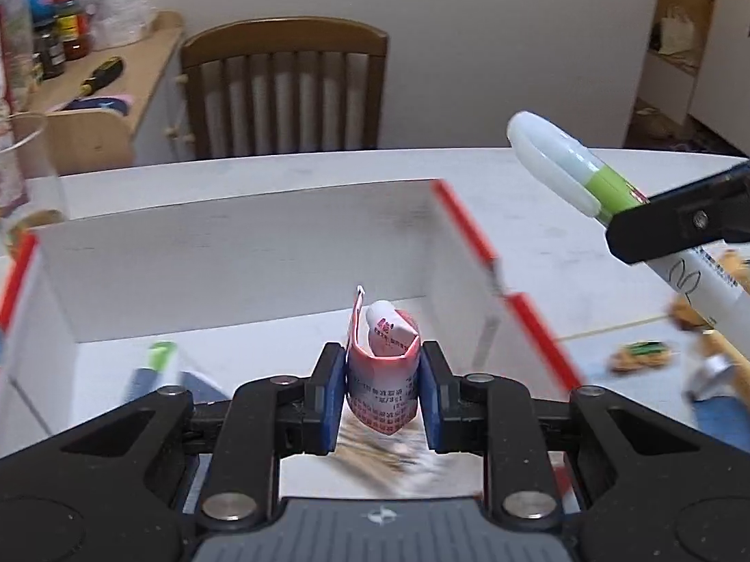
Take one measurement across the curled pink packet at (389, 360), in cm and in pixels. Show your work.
Actual size ~ 1.9 cm
Opposite edges: (348, 359), (417, 362)
Size in the image = sqrt((417 - 348)**2 + (362 - 359)**2) = 69 px
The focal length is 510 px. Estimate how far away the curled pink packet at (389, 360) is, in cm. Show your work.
Depth = focal length * actual size / size in the image = 510 * 1.9 / 69 = 14.0 cm
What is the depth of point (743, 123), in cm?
211.2
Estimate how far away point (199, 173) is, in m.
0.54
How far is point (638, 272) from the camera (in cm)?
44.5
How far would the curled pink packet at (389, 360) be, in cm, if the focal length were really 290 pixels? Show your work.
Depth = focal length * actual size / size in the image = 290 * 1.9 / 69 = 8.0 cm
